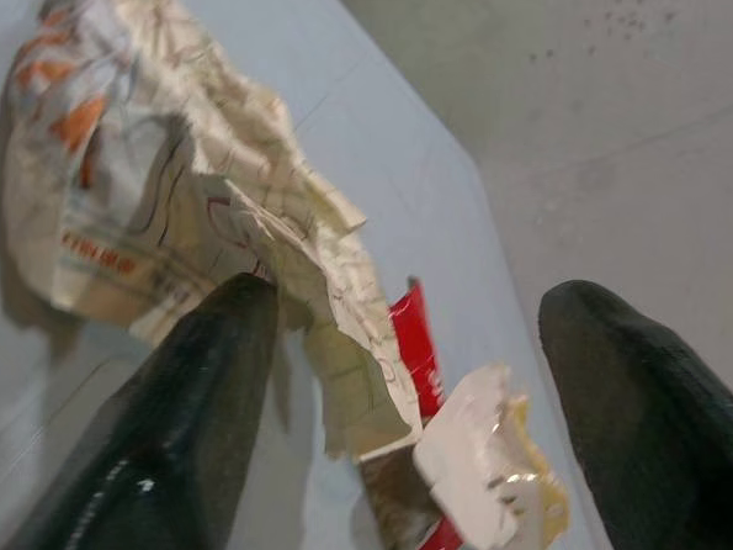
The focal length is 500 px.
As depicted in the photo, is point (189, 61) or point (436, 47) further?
point (436, 47)

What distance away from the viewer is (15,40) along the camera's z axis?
11.8 cm

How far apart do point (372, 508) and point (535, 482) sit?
10.4 centimetres

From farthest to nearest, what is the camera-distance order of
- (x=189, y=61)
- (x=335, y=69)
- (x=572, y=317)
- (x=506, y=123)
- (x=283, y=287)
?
1. (x=506, y=123)
2. (x=335, y=69)
3. (x=189, y=61)
4. (x=283, y=287)
5. (x=572, y=317)

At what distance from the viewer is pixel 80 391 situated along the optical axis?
0.107 m

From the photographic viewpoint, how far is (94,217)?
0.109 metres

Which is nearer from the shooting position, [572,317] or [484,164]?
[572,317]

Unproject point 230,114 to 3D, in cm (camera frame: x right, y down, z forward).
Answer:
(-4.0, -4.7, 14.5)

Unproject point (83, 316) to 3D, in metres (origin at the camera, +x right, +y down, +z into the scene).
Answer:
(-0.062, 0.009, 0.109)

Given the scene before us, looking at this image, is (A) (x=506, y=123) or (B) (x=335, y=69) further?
(A) (x=506, y=123)

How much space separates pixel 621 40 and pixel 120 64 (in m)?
0.846

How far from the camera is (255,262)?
11.5cm

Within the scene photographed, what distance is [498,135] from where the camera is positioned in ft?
2.661

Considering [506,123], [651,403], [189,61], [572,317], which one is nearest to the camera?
[651,403]

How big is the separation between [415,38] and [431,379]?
76.8cm

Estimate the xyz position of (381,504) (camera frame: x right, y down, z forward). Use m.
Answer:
(0.006, 0.091, 0.200)

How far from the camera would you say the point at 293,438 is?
0.163 metres

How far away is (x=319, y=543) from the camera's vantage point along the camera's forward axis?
16.1 centimetres

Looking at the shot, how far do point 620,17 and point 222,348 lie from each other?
35.52 inches

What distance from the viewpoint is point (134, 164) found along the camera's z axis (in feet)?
0.362

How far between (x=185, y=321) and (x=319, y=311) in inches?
1.78

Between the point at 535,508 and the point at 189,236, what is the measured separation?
22.9 centimetres

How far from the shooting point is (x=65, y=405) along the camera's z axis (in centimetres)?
10.4
